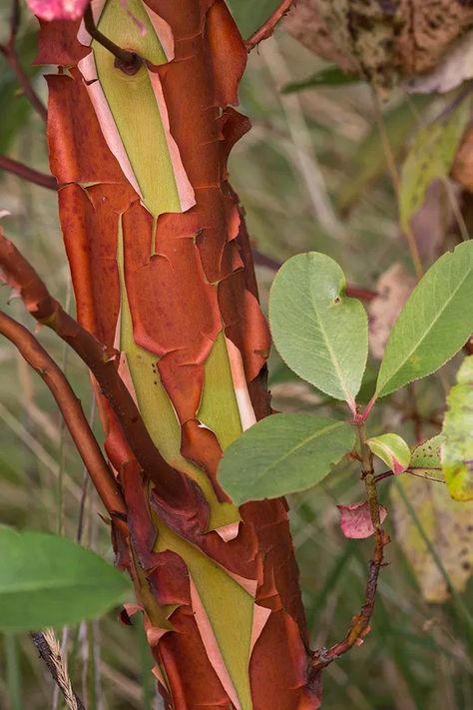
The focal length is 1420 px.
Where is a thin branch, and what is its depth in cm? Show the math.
Pixel: (372, 572)
Opposite edges: (314, 678), (362, 422)
Apparent size = sqrt((362 - 314)^2 + (678 - 422)^2) = 260 px
Real size: about 11.4 cm
Distance from the camera = focal length * real size / apparent size = 1420 * 11.4 / 260 = 62.3 cm
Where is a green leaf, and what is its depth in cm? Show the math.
Pixel: (319, 326)
Opposite edges: (295, 258), (353, 409)
Apparent size = sqrt((353 - 295)^2 + (409 - 258)^2) = 162 px
Real size: about 7.1 cm
Distance from the camera = focal length * real size / apparent size = 1420 * 7.1 / 162 = 62.2 cm
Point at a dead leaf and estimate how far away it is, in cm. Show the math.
Pixel: (387, 306)
Opposite edges: (373, 356), (401, 264)
Apparent size = sqrt((401 - 373)^2 + (356 - 264)^2) = 96 px
Real size: about 6.4 cm
Distance from the camera = focal length * real size / apparent size = 1420 * 6.4 / 96 = 94.7 cm
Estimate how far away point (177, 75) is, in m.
0.620
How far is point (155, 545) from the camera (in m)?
0.634
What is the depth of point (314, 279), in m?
0.626
